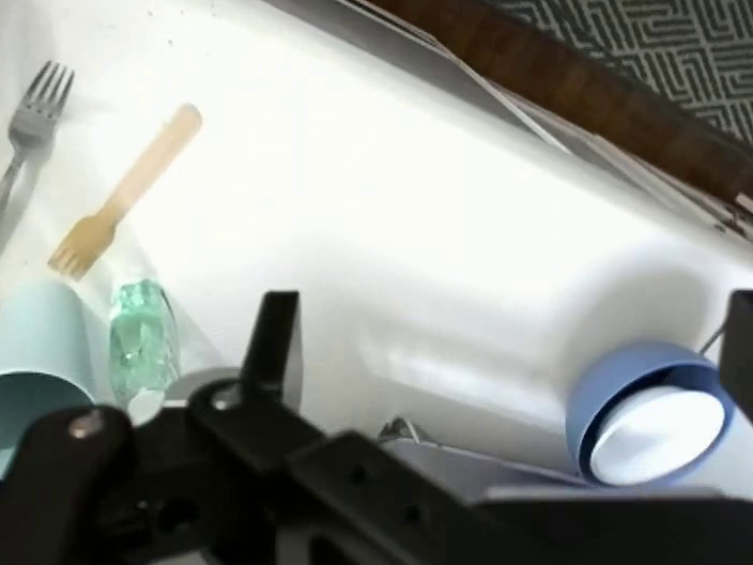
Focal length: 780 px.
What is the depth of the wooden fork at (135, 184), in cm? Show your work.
Real size ≈ 15.6 cm
Endpoints: (59, 272), (199, 112)
Size in the image = sqrt((199 - 59)^2 + (272 - 112)^2) = 213 px
Depth = focal length * real size / size in the image = 780 * 15.6 / 213 = 57.1 cm
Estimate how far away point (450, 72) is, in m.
1.126
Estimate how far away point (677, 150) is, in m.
1.835
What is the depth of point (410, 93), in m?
0.588
